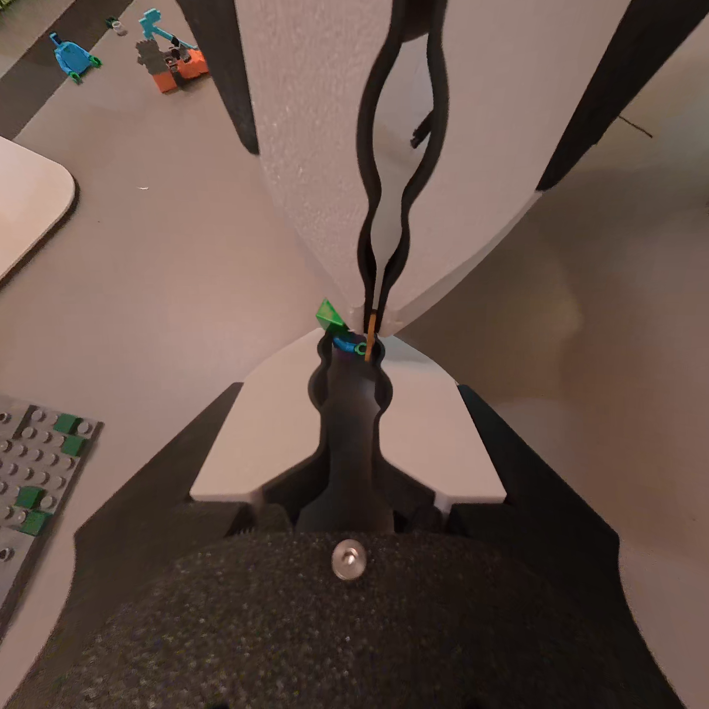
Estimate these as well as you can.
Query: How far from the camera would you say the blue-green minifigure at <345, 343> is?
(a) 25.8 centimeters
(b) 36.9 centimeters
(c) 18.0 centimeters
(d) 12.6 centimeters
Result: (d) 12.6 centimeters
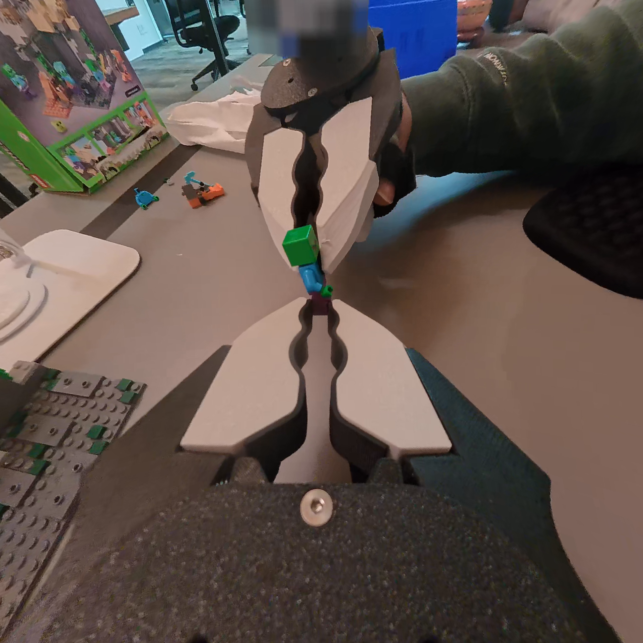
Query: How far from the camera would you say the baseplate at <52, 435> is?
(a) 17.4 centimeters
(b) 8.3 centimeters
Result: (a) 17.4 centimeters
